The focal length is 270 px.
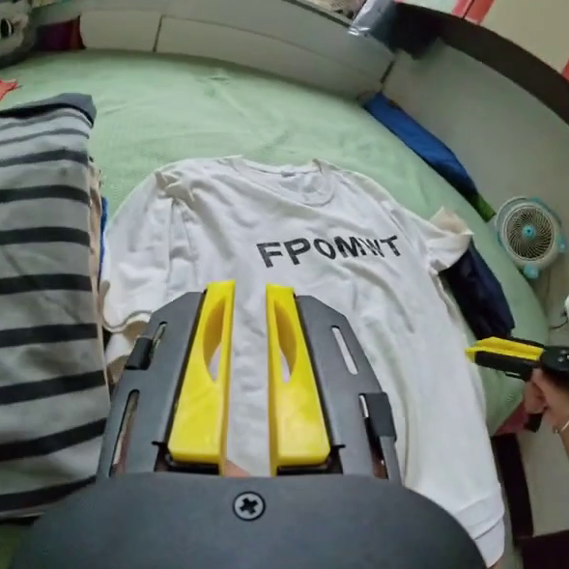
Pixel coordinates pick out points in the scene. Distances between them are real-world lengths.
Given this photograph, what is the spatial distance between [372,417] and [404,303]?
43.1 cm

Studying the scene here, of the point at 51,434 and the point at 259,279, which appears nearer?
the point at 51,434

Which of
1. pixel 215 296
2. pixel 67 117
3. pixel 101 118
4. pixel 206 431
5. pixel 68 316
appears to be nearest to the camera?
pixel 206 431

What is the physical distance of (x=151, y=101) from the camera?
24.01 inches

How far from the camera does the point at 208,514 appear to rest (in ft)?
0.133

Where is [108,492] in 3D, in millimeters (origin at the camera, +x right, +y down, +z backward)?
(-37, 44, -39)

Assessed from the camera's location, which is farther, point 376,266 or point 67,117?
point 376,266

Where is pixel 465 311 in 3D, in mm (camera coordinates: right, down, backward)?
(399, 53, -529)

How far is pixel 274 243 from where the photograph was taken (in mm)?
429

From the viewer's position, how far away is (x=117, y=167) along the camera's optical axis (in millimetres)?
394

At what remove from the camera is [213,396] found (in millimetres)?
71

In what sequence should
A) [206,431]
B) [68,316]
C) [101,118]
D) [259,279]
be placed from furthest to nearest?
1. [101,118]
2. [259,279]
3. [68,316]
4. [206,431]

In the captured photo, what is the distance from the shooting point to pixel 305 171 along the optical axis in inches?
23.40

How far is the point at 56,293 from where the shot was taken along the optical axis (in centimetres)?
15.8

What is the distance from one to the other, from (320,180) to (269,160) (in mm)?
124

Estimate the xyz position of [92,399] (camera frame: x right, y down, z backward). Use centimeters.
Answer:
(-14.7, 8.8, -16.4)

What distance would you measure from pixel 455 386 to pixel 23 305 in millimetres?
576

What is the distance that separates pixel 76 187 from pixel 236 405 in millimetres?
269

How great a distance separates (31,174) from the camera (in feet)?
0.512

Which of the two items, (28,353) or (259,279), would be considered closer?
(28,353)

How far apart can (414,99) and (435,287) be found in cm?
159.9

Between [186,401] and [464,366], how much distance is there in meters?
0.528

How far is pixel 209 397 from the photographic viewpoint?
0.071 metres
